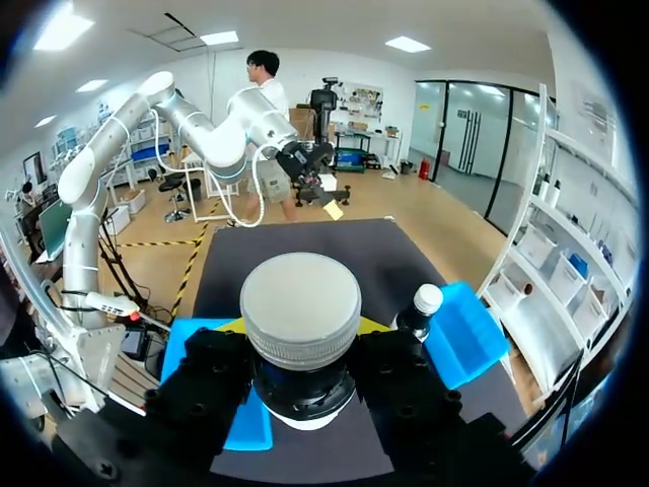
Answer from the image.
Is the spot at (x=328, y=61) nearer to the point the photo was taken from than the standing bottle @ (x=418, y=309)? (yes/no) No.
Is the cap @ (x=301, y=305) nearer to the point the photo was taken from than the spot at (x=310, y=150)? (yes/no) Yes.
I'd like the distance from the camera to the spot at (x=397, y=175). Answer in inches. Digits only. 154.6
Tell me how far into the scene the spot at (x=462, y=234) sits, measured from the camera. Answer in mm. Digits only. 2248
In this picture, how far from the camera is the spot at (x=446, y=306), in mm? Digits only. 454
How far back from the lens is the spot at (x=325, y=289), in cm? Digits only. 7.7
